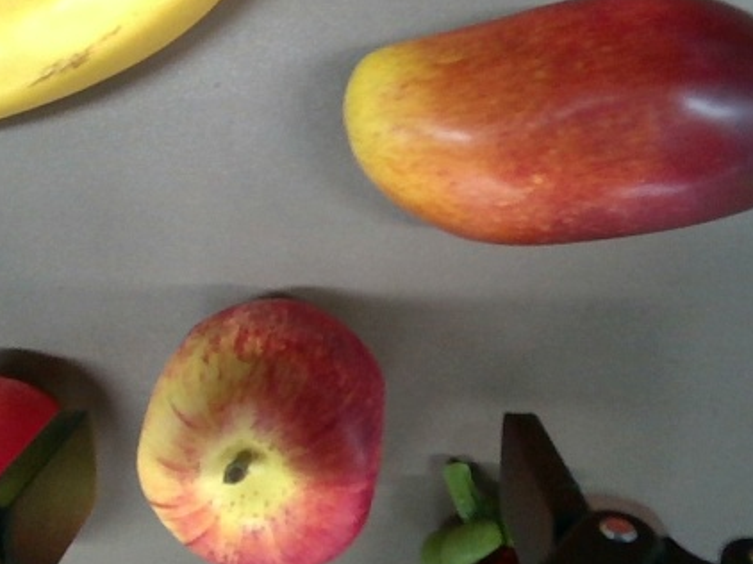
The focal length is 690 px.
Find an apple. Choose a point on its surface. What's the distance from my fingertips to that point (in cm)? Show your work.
Where the fingertips would meet: pixel (297, 451), depth ≈ 16.4 cm
Apple: pixel (264, 432), depth ≈ 17.8 cm
Ahead = object depth - fingertip depth = 17.8 - 16.4 = 1.4 cm
Right of the fingertips ≈ -0.9 cm
Down from the fingertips ≈ 0.0 cm
Total distance = √(ahead² + right² + down²) = √(1.4² + (-0.9)² + 0.0²) = 1.7 cm
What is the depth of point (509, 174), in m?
0.169
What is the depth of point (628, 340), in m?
0.226
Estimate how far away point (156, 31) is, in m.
0.199
